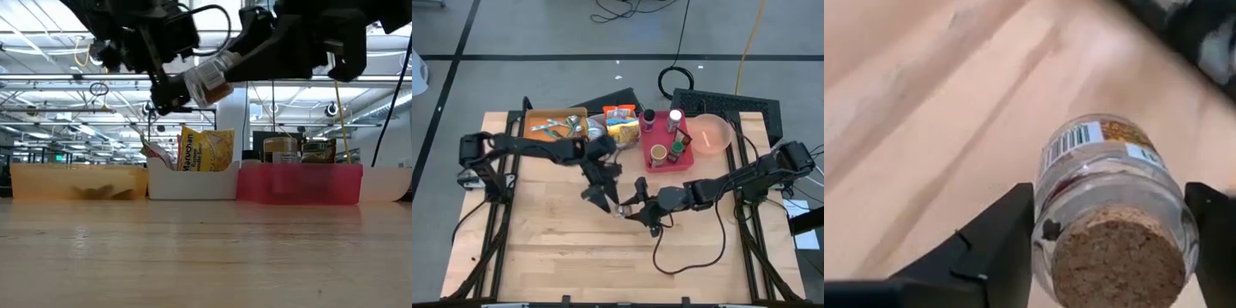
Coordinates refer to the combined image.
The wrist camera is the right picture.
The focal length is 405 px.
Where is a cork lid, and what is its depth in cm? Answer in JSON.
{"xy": [1120, 265], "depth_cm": 8.4}
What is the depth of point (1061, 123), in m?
0.348
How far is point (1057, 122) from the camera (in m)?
0.346
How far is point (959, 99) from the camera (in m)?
0.301
